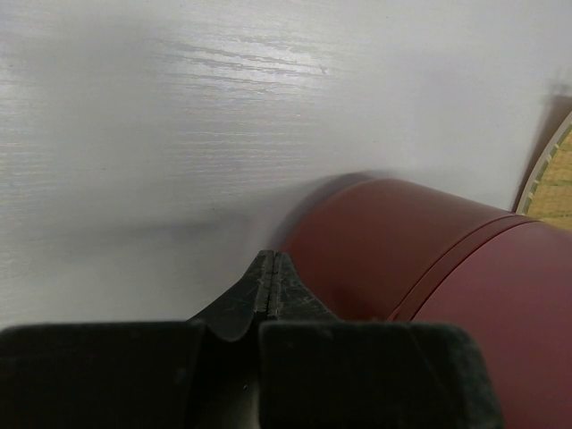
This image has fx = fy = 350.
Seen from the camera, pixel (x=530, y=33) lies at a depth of 25 cm.
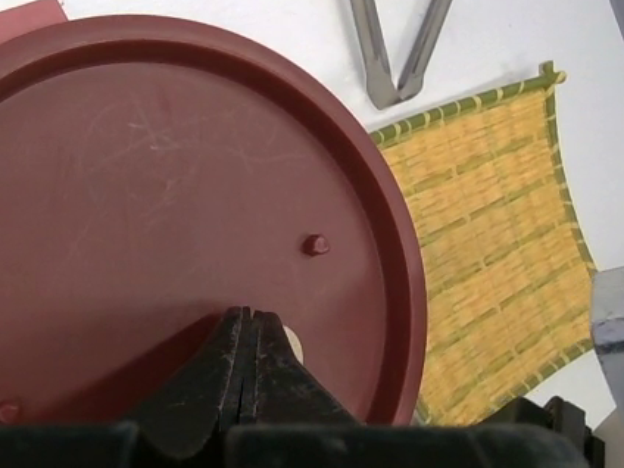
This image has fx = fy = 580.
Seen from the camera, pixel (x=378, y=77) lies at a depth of 37 cm.
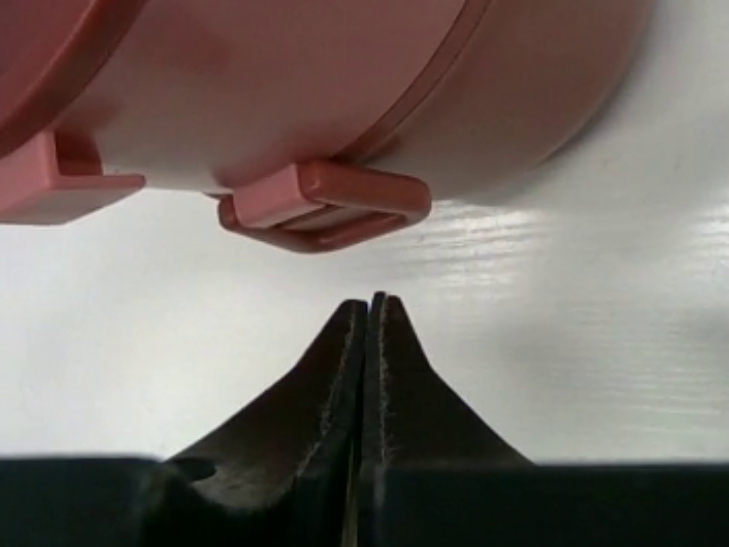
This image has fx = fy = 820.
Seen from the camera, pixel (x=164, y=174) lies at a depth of 15 cm.
